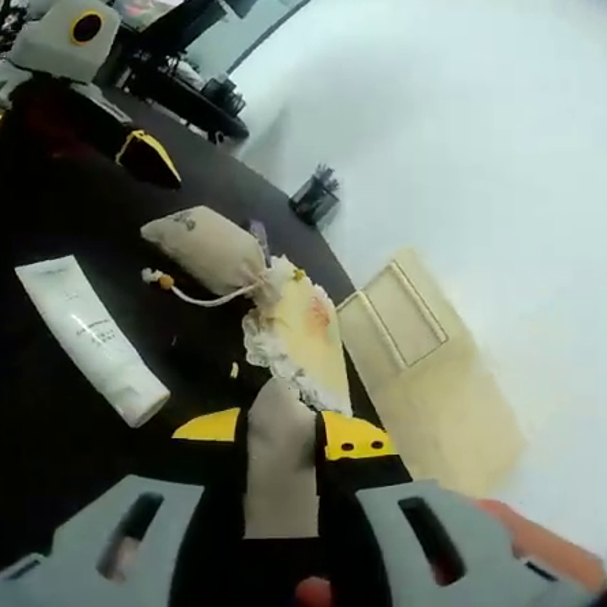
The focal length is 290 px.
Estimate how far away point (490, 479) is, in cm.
23.9
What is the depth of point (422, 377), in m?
0.310
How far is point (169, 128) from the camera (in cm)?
46.6
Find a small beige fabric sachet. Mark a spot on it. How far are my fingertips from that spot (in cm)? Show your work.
Where the fingertips would meet: pixel (308, 396), depth ~ 12.8 cm
Small beige fabric sachet: pixel (204, 242), depth ~ 22.3 cm
Ahead = object depth - fingertip depth = 22.3 - 12.8 = 9.5 cm
Right of the fingertips ~ -7.5 cm
Down from the fingertips ~ -8.5 cm
Distance = sqrt(ahead**2 + right**2 + down**2) = sqrt(9.5**2 + (-7.5)**2 + (-8.5)**2) = 14.8 cm
